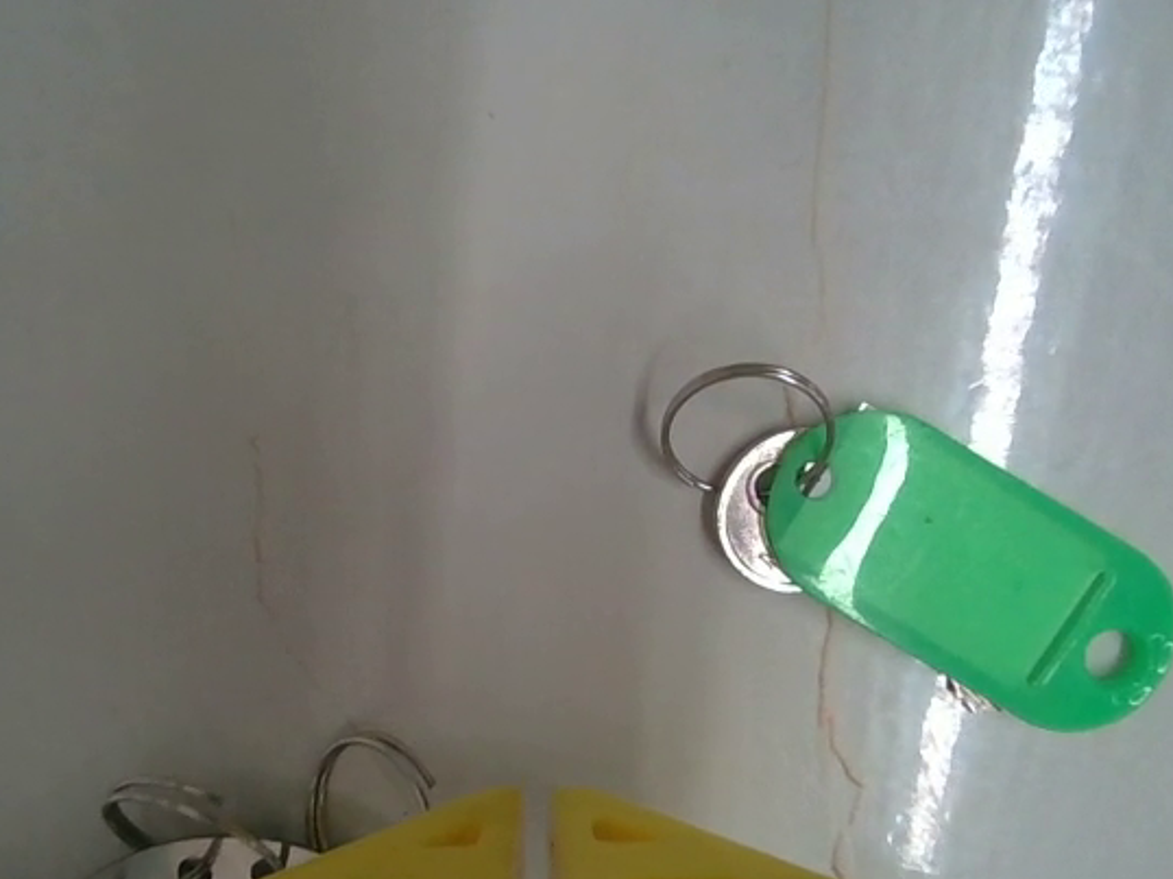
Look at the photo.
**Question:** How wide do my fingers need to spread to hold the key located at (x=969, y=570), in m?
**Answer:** I'd estimate 0.02 meters.

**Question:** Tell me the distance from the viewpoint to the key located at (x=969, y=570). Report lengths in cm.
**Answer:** It's about 9 centimeters away.

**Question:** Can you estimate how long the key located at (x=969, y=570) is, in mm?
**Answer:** 62 millimeters, roughly.

